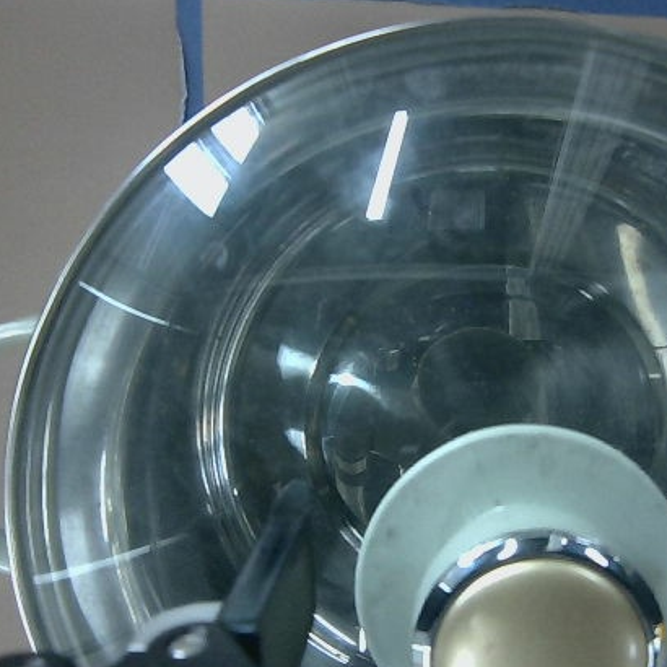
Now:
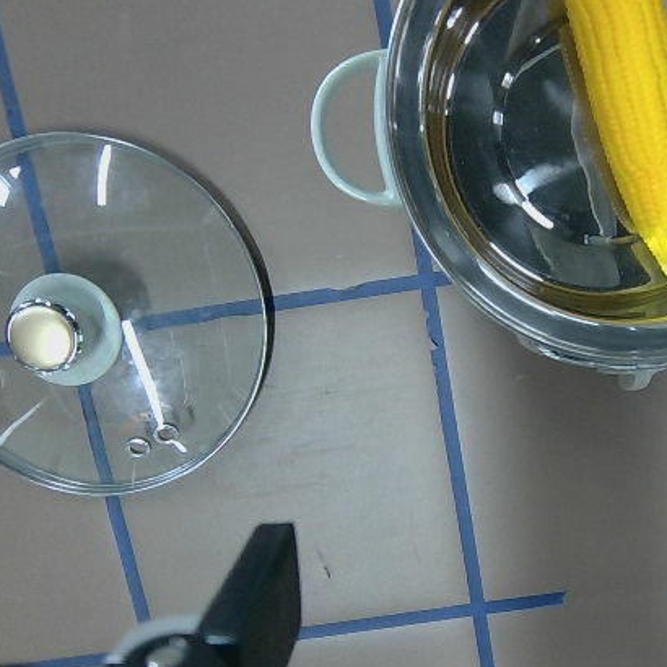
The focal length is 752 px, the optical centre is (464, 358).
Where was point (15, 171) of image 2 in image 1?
out of view
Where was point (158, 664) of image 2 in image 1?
on the gripper
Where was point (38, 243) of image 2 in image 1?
out of view
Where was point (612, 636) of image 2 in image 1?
out of view
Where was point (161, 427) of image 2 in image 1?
out of view
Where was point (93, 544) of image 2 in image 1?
out of view
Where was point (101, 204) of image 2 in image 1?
out of view
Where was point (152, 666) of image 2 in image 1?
on the gripper
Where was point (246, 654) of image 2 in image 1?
on the gripper
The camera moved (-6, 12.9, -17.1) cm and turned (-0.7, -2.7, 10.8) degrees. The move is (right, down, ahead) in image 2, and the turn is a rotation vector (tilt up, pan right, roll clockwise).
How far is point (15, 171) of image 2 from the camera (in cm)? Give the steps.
In image 1: out of view, so can't triangulate
Depth by eye: about 48.5 cm
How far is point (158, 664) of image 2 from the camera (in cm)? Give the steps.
In image 1: it moves with the camera, so can't triangulate
Depth by eye: about 9.8 cm
